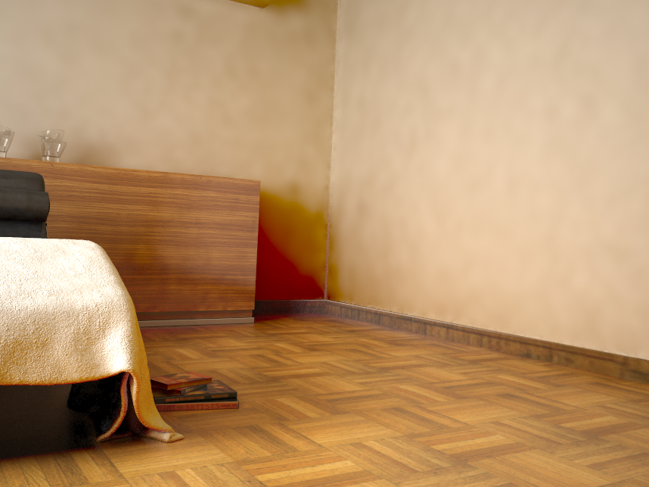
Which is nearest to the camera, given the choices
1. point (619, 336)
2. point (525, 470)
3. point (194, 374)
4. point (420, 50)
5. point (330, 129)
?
point (525, 470)

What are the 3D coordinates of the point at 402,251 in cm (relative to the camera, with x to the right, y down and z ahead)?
(50, 5, 424)

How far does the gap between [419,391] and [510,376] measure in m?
0.56

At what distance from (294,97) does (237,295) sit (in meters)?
1.57

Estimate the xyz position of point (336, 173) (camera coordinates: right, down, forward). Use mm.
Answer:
(93, -524, 4944)

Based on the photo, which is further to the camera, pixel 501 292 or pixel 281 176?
pixel 281 176

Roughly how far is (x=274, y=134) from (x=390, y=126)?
882mm

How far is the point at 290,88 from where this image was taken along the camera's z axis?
15.8 feet

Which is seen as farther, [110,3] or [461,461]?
[110,3]

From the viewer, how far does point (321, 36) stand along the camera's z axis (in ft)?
16.2

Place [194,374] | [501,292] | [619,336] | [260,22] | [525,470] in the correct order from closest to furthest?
[525,470] < [194,374] < [619,336] < [501,292] < [260,22]

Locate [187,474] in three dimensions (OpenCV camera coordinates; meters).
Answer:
(-0.31, 0.52, 1.57)

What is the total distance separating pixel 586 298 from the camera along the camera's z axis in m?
3.07

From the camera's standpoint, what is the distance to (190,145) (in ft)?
14.6

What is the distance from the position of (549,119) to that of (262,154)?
213 cm

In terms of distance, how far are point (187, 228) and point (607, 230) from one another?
2318mm

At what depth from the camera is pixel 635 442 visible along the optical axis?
6.38 ft

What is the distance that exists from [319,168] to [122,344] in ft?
11.2

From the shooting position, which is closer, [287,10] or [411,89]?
[411,89]

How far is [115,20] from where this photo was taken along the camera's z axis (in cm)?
416

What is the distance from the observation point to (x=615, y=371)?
2.93 metres

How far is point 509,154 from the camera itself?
3485 millimetres

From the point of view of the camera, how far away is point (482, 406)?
231 cm
